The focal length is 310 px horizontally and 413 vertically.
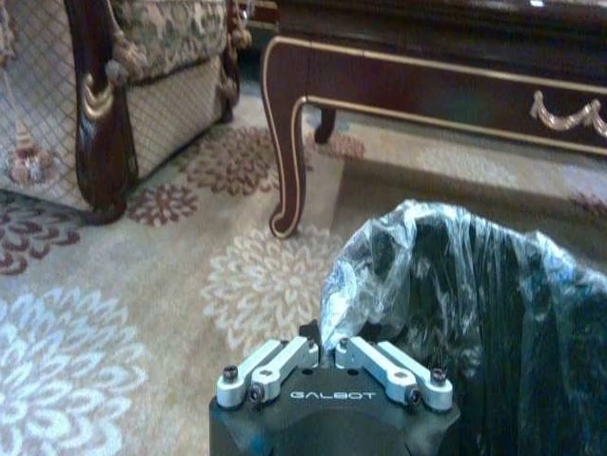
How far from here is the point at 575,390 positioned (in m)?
0.205

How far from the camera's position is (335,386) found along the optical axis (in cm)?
14.4

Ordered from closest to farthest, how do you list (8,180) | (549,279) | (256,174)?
1. (549,279)
2. (8,180)
3. (256,174)

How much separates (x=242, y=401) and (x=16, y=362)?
0.662m

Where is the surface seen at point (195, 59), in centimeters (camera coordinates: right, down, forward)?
(-39.5, -46.3, 113.3)

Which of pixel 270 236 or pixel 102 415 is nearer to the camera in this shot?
pixel 102 415

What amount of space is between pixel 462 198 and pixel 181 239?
104.4 centimetres

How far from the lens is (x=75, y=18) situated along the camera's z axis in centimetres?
70.1

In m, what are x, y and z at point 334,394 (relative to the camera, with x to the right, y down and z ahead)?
(0.014, 0.056, 0.137)

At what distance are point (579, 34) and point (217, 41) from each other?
3.624 ft

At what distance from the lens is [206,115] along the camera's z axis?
4.429 ft

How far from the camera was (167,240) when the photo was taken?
0.871 metres

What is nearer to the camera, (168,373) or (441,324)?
(441,324)

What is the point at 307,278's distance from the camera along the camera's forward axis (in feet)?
2.661

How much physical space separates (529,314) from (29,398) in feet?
2.326

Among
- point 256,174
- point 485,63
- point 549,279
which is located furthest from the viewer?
point 256,174

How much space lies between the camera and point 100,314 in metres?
0.662

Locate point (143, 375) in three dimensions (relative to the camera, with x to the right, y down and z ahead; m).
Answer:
(-0.296, 0.204, 0.571)

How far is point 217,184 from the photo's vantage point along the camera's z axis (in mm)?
1124

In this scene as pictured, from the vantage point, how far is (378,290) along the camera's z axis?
0.223m

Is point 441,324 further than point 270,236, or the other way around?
point 270,236

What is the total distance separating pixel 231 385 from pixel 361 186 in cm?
112.0

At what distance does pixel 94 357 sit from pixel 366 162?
1117 millimetres
